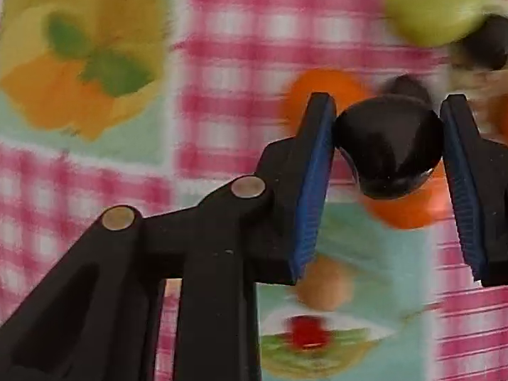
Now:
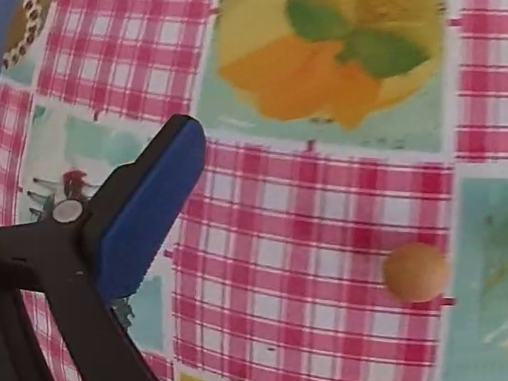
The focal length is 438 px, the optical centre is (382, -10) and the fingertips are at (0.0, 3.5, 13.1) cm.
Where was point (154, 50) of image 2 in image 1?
out of view
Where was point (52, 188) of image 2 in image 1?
out of view
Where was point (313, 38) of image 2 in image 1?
[64, 57]
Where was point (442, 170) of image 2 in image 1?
[163, 184]
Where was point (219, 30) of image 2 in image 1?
out of view
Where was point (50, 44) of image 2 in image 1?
out of view
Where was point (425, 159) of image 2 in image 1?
[151, 172]
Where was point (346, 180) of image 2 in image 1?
[93, 186]
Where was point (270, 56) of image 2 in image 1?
[33, 72]
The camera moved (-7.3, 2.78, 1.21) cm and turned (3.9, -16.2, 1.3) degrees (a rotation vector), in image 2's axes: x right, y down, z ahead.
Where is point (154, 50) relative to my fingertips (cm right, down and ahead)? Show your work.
Match in image 1: out of view, so can't triangulate
Estimated depth ≈ 20.7 cm
Right of the camera ≈ -12.0 cm
Down from the camera ≈ 3.2 cm
From the fingertips = (right, down, depth) - fingertips = (-12.0, 3.2, 20.7) - (0.0, 3.5, 13.1) = (-12.0, -0.3, 7.6) cm
Between the fingers? no
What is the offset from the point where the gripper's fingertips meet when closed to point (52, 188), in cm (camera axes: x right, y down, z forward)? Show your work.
Match in image 1: out of view, so can't triangulate
Estimated depth ≈ 17.8 cm
Right of the camera ≈ -19.0 cm
Down from the camera ≈ 11.3 cm
From the fingertips = (right, down, depth) - fingertips = (-19.0, 11.3, 17.8) - (0.0, 3.5, 13.1) = (-19.0, 7.8, 4.7) cm
Between the fingers? no
